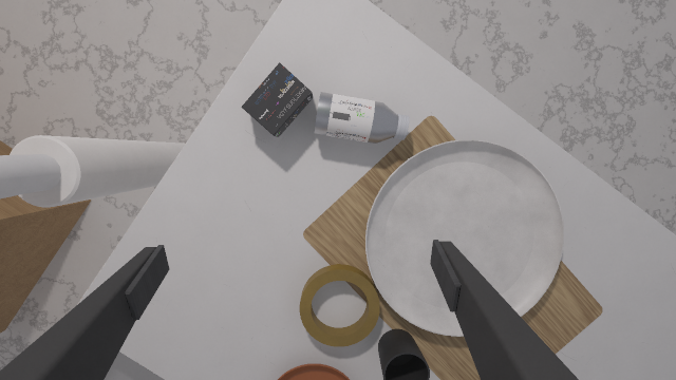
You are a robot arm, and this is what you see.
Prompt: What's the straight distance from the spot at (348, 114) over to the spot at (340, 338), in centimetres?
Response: 29.0 cm

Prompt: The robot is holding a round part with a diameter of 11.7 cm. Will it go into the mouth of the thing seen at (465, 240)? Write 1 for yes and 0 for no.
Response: 1

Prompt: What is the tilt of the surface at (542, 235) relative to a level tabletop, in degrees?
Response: 21 degrees

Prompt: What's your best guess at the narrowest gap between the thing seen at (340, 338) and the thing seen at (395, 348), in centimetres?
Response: 2.5 cm

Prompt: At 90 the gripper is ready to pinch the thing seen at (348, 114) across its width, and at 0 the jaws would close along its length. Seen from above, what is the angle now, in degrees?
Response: 10 degrees

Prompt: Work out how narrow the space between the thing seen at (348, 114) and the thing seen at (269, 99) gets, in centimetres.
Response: 0.9 cm

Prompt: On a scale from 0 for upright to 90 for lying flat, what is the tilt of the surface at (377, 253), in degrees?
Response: 66 degrees

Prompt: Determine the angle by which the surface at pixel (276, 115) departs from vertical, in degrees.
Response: 90 degrees

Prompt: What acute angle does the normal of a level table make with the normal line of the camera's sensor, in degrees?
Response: 6 degrees

